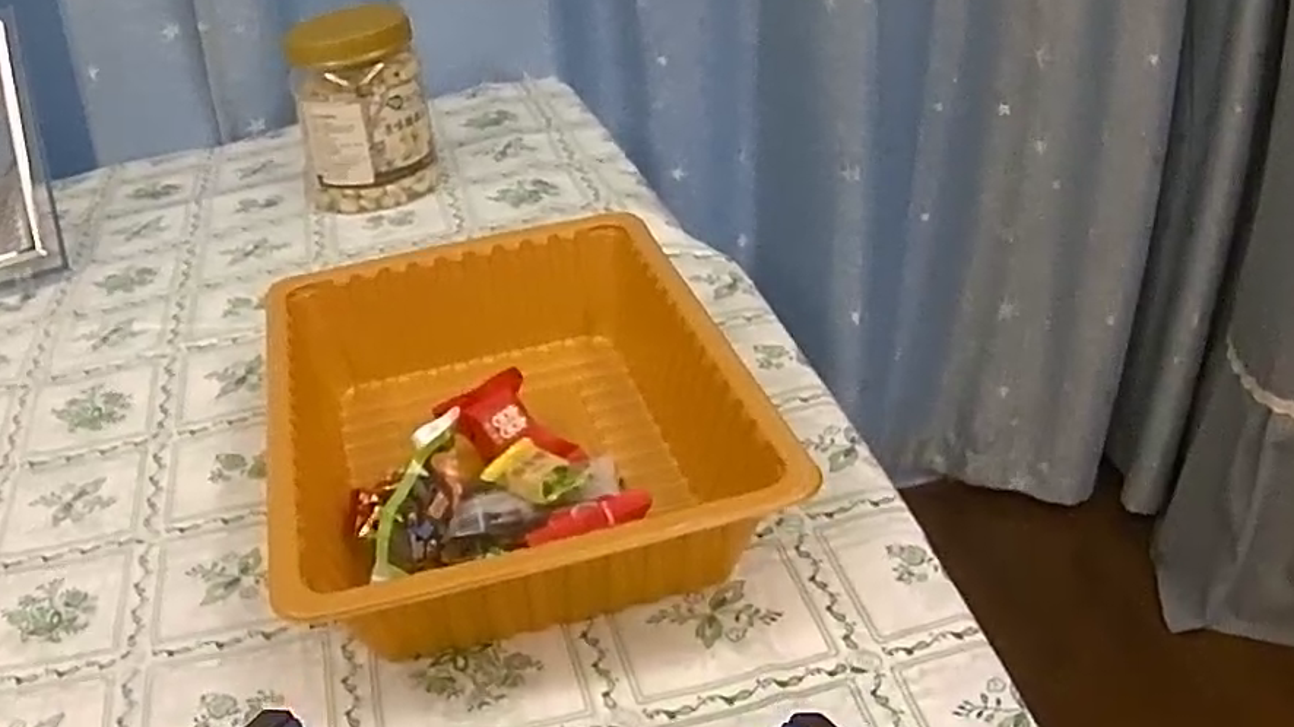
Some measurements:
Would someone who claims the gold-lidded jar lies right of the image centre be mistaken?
Yes
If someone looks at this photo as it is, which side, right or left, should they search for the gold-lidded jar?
Left
